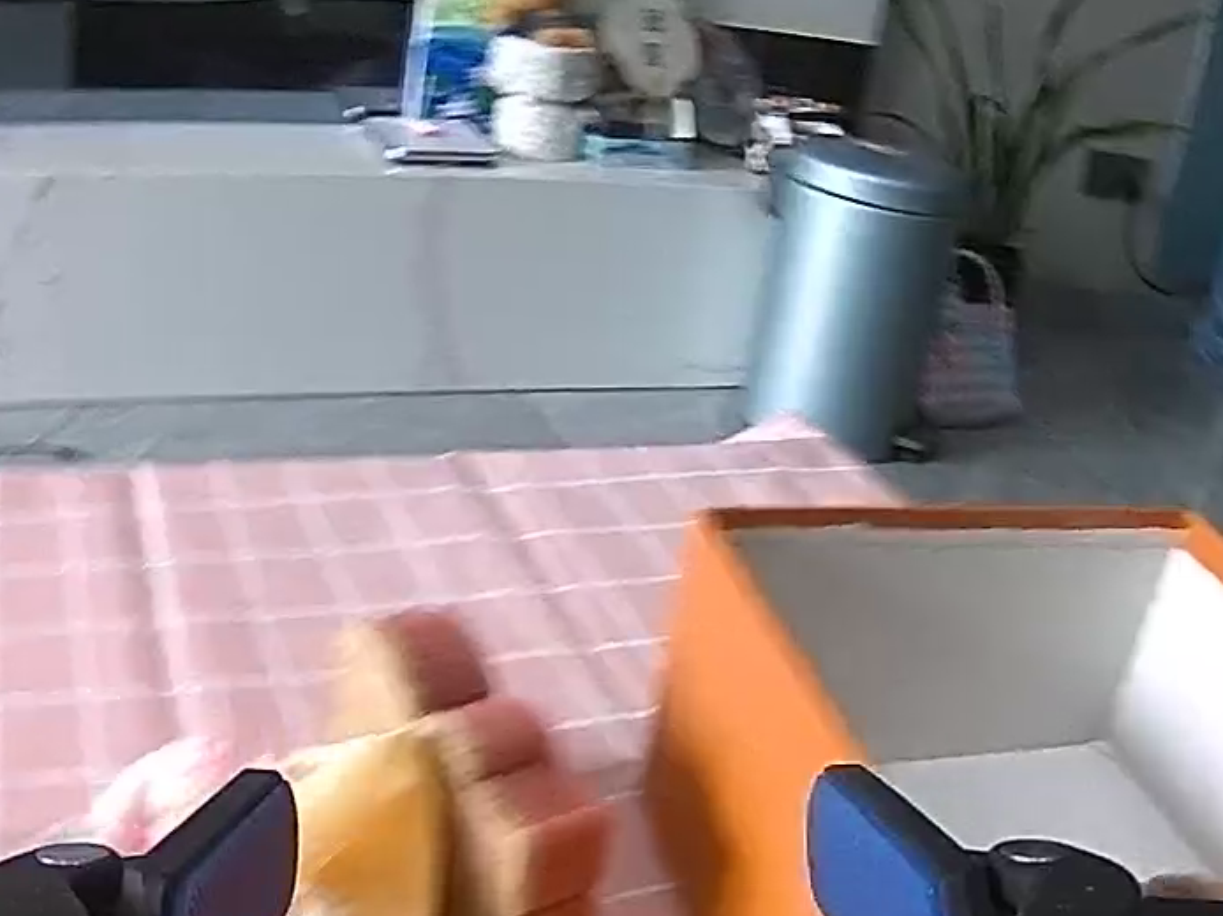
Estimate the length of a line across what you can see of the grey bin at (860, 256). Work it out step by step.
Actual span: about 23.1 cm
Edge pixels: (765, 278), (936, 314)
Span in pixels = sqrt((936 - 765)^2 + (314 - 278)^2) = 175 px
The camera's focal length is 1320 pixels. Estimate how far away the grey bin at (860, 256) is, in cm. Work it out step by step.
Distance = focal length * actual span / span in pixels = 1320 * 23.1 / 175 = 174.2 cm
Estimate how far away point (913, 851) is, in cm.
11.0
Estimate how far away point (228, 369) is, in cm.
164.5
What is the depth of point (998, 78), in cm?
211.4
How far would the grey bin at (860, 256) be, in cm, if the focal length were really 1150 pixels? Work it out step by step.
Distance = focal length * actual span / span in pixels = 1150 * 23.1 / 175 = 151.8 cm
